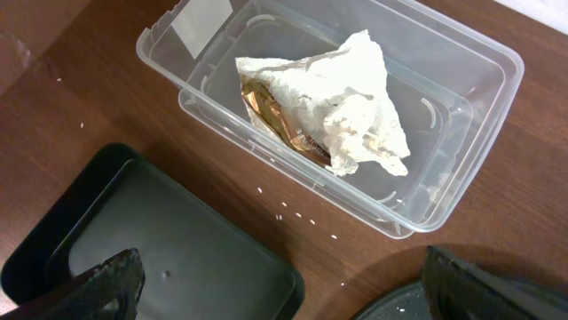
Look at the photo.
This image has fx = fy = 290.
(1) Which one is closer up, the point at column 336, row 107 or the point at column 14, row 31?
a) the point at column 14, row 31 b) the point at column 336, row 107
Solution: b
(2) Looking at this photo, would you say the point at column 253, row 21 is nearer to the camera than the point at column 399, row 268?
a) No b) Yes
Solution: a
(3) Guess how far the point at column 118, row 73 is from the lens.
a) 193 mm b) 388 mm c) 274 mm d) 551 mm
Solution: b
